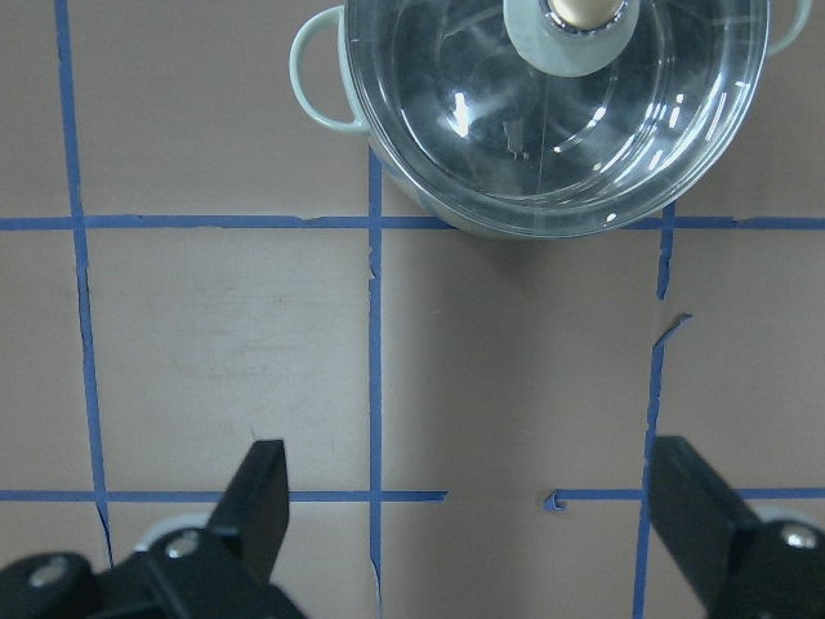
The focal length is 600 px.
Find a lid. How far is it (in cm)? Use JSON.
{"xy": [534, 154], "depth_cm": 43.9}
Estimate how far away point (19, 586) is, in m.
0.089
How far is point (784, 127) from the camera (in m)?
0.482
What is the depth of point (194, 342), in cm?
50.3
